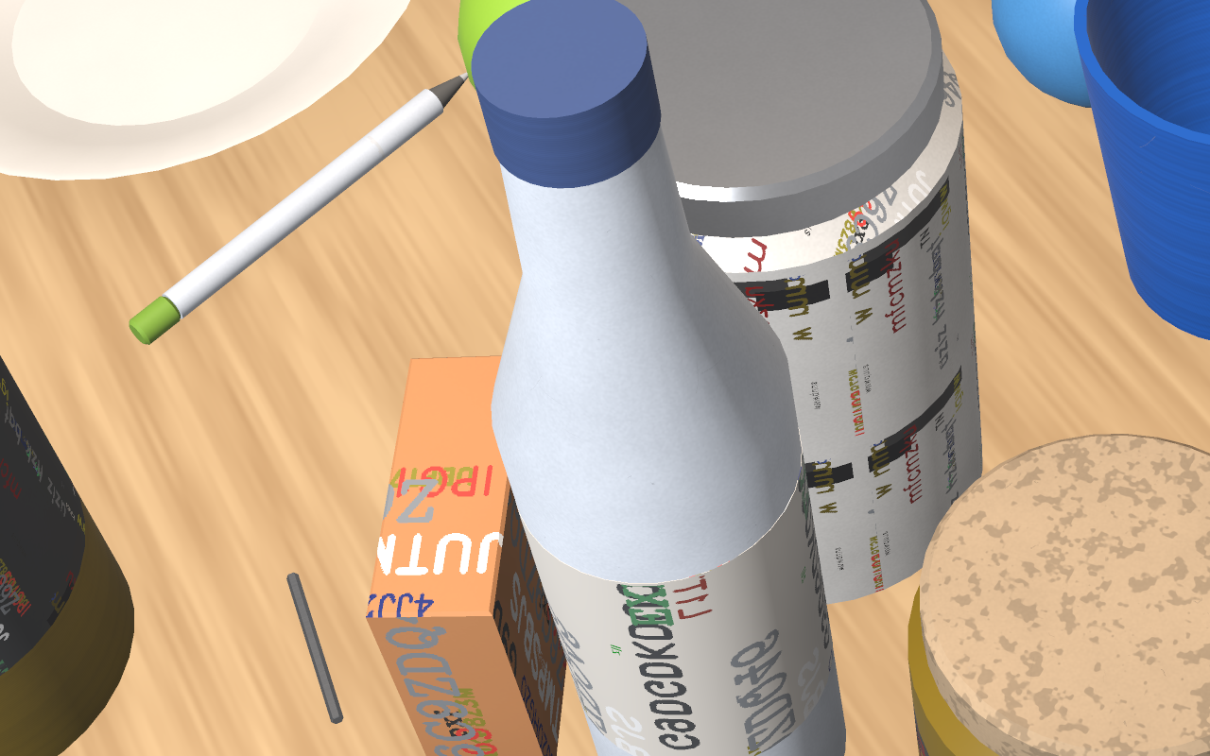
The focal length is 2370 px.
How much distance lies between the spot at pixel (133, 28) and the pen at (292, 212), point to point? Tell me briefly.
Approximately 11.2 cm.

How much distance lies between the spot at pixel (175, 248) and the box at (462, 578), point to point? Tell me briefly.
Approximately 22.6 cm.

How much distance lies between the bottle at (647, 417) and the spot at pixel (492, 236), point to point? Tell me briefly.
Approximately 26.0 cm.

